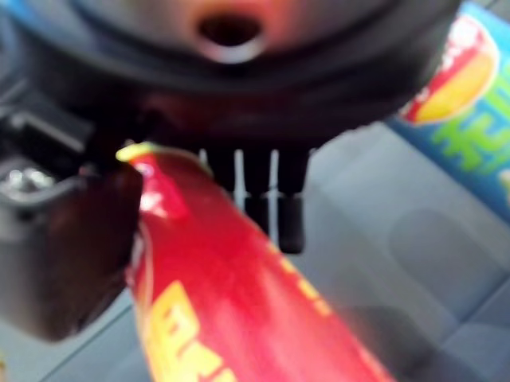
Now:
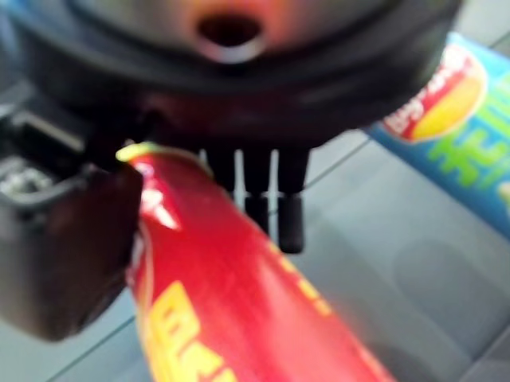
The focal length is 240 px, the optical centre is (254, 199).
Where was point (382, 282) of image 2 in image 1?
[378, 254]
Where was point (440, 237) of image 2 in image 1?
[436, 208]
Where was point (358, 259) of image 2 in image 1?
[355, 232]
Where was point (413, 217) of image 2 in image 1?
[410, 189]
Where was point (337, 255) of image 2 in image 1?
[335, 229]
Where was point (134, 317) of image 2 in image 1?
hidden
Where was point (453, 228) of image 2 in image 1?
[449, 199]
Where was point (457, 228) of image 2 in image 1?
[453, 199]
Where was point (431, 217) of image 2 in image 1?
[428, 188]
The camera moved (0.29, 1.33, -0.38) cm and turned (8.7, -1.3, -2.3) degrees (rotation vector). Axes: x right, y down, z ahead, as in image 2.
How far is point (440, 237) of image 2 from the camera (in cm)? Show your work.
In image 1: (436, 208)
Lens distortion: small
With the camera's turn undone = (436, 208) rotated by (-8.7, 1.3, 2.3) degrees = (447, 253)
Disparity in y = 253 - 237 = 16 px
Pixels from centre = 253 - 199 = 54 px
Depth = (focal length * move down - pixels from centre * move ahead) / disparity = (240 * 1.33 - 54 * (-0.38)) / 16 = (319.2 - (-20.52)) / 16 = 339.72 / 16 = 21.2 cm
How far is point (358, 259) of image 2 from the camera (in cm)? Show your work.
In image 1: (355, 232)
Lens distortion: small
With the camera's turn undone = (355, 232) rotated by (-8.7, 1.3, 2.3) degrees = (363, 275)
Disparity in y = 275 - 259 = 16 px
Pixels from centre = 275 - 199 = 76 px
Depth = (focal length * move down - pixels from centre * move ahead) / disparity = (240 * 1.33 - 76 * (-0.38)) / 16 = (319.2 - (-28.88)) / 16 = 348.08 / 16 = 21.8 cm
